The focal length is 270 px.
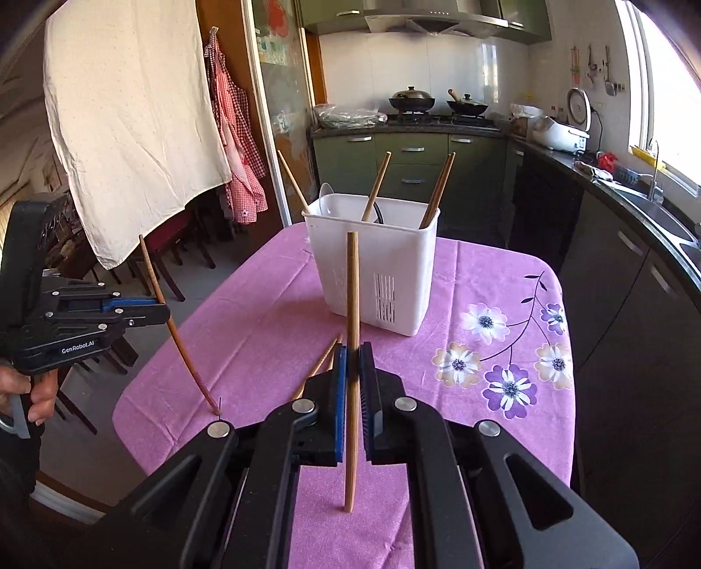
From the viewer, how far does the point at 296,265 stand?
1.633 feet

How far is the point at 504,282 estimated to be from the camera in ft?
1.289

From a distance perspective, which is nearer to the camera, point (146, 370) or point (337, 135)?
point (146, 370)

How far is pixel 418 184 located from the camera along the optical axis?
167.7 cm

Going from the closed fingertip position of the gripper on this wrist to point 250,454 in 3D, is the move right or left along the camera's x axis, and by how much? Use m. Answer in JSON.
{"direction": "left", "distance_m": 0.030}

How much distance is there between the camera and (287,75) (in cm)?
118.6

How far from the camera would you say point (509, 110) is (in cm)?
155.2

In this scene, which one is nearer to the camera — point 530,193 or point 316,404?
point 316,404

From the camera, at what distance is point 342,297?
0.353 meters

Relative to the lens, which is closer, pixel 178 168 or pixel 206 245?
pixel 178 168

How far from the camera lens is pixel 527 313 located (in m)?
0.338

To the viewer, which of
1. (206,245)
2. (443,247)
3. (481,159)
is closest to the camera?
(443,247)

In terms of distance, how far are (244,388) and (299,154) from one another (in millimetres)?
1520

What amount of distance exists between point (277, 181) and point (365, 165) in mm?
699

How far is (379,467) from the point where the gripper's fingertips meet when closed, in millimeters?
167

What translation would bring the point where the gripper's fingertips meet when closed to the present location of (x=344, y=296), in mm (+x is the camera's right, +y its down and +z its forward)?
(-6, -26, 221)

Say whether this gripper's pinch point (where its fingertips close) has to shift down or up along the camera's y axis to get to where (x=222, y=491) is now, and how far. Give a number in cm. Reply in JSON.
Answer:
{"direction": "down", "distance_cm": 1.7}

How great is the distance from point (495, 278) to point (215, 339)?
0.461 meters

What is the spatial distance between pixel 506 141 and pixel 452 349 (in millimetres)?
1688

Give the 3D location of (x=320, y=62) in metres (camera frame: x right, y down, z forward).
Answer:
(-0.220, -1.792, 1.573)

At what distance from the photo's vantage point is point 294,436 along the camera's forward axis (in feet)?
0.227

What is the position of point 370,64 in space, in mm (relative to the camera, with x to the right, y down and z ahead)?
(176, -1750, 1555)

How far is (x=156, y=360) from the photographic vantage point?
346mm

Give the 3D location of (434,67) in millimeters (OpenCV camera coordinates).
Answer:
(670, -1718, 1482)

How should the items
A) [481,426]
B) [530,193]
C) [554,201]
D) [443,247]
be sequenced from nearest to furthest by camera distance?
[481,426] < [443,247] < [554,201] < [530,193]

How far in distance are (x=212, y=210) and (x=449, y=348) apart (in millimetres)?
2324

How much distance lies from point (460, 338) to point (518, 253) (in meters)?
0.260
